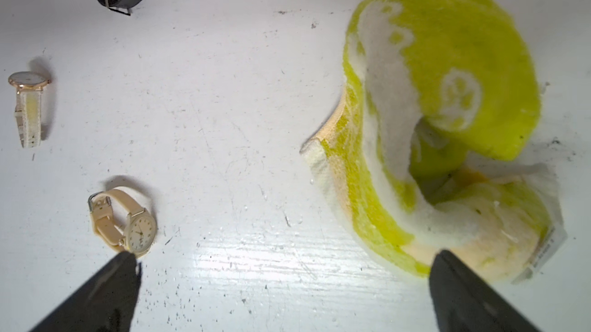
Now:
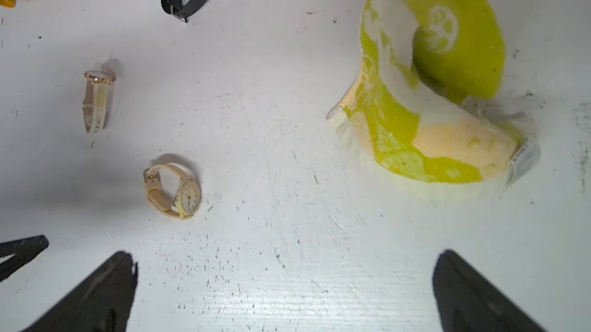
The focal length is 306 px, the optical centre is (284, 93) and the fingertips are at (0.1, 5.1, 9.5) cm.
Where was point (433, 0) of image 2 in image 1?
[447, 53]
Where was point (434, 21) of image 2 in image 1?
[447, 103]
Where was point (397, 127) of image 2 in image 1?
[383, 227]
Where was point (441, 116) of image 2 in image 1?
[446, 240]
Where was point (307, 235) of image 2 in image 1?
[276, 282]
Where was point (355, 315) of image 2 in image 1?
out of view
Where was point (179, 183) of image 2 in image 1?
[127, 219]
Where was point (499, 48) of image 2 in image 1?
[533, 110]
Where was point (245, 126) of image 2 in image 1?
[204, 150]
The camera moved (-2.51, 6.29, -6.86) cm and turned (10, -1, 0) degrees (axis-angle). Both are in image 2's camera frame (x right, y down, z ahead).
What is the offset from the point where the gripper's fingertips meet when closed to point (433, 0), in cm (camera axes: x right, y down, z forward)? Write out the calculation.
Same point in image 1: (447, 53)
Lens distortion: small
With the camera's turn undone = (447, 53) rotated by (-10, 1, 0) degrees = (453, 107)
Parallax in y = 107 - 0 = 107 px
Pixels from centre = 107 - 93 = 14 px
Depth = (focal length * move down - pixels from centre * move ahead) / parallax = (306 * 6.29 - 14 * (-6.86)) / 107 = (1924.74 - (-96.04)) / 107 = 2020.78 / 107 = 18.9 cm
Right of the camera ~ 9.2 cm
Down from the camera ~ -5.3 cm
From the fingertips = (right, down, depth) - fingertips = (9.2, -5.3, 18.9) - (0.1, 5.1, 9.5) = (9.1, -10.4, 9.4) cm
If I closed now, would that point be between the fingertips? no
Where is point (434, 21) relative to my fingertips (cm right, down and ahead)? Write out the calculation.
Same point in image 1: (447, 103)
Lens distortion: small
With the camera's turn undone = (447, 103) rotated by (-10, 1, 0) degrees = (458, 158)
Parallax in y = 158 - 21 = 137 px
Pixels from centre = 158 - 93 = 65 px
Depth = (focal length * move down - pixels from centre * move ahead) / parallax = (306 * 6.29 - 65 * (-6.86)) / 137 = (1924.74 - (-445.9)) / 137 = 2370.64 / 137 = 17.3 cm
Right of the camera ~ 8.5 cm
Down from the camera ~ -3.8 cm
From the fingertips = (right, down, depth) - fingertips = (8.5, -3.8, 17.3) - (0.1, 5.1, 9.5) = (8.4, -8.9, 7.8) cm
If I closed now, would that point be between the fingertips? no
